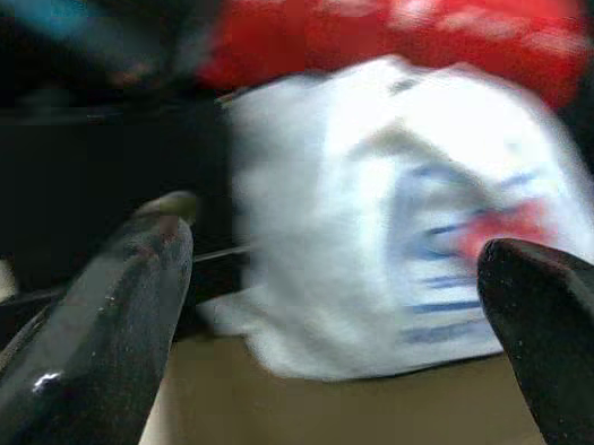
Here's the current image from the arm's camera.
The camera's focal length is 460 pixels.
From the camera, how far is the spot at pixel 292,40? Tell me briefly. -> From where the picture was taken, the spot at pixel 292,40 is about 365mm away.
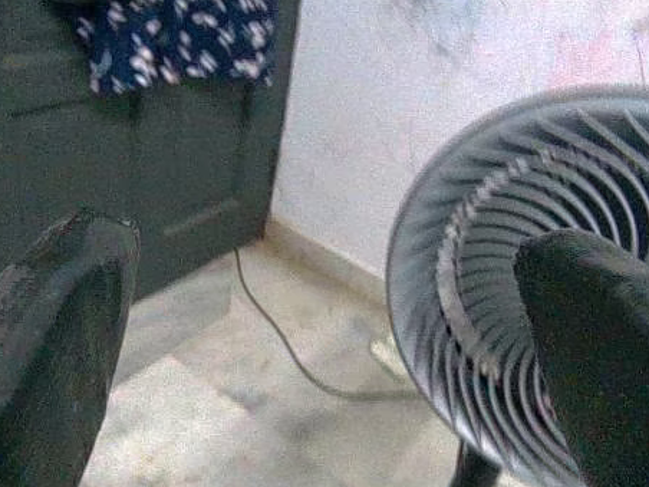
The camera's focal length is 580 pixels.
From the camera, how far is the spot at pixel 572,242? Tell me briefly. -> From where the picture was taken, the spot at pixel 572,242 is about 94mm away.
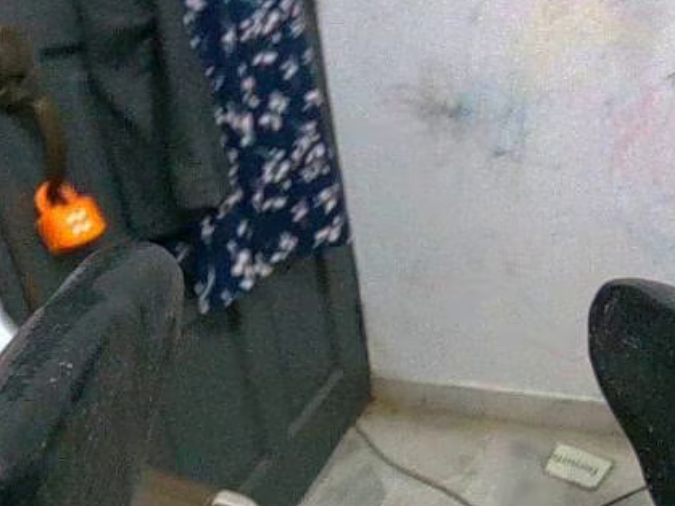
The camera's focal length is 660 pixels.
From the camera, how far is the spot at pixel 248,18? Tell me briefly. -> From where the picture was taken, the spot at pixel 248,18 is about 1069mm away.
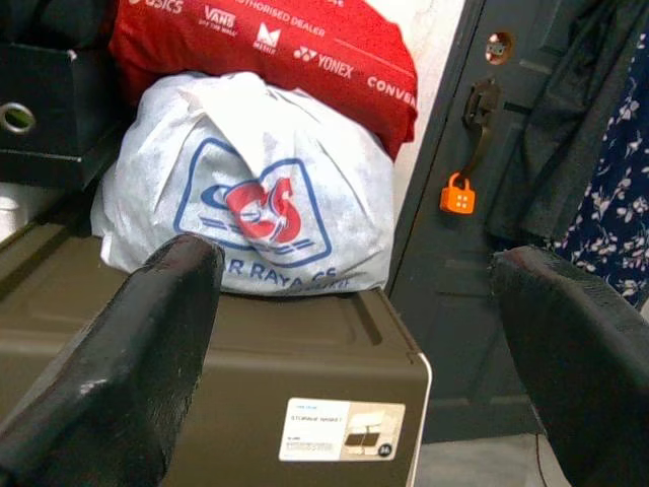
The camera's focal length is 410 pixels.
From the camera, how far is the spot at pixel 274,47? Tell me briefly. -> From where the picture was taken, the spot at pixel 274,47 is about 455mm away.
